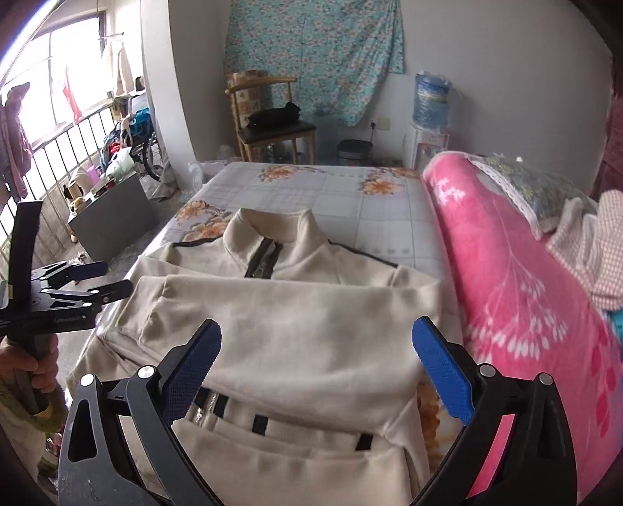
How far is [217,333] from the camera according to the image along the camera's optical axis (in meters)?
0.10

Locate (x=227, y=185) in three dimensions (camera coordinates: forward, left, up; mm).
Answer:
(520, 212, 166)

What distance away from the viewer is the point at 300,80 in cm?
137.5

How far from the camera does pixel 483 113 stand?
1.21 m

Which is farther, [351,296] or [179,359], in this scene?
[351,296]

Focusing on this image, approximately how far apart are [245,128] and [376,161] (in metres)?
1.02

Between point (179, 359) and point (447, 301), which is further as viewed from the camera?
point (447, 301)

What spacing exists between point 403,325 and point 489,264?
18.3cm

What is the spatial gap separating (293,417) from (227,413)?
68mm

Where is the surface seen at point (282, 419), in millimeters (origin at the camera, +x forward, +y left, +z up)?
(179, 31, -150)

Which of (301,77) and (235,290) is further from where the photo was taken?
(301,77)

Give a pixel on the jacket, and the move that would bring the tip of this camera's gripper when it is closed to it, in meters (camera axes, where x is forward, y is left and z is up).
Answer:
[296, 311], offset (0.126, 0.024, -0.025)

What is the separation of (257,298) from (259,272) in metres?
0.05

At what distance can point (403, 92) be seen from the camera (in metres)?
1.31

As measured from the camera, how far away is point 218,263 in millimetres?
318

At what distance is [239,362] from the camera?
21.0 centimetres

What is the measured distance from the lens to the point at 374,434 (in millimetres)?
163

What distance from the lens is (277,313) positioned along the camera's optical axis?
0.834ft
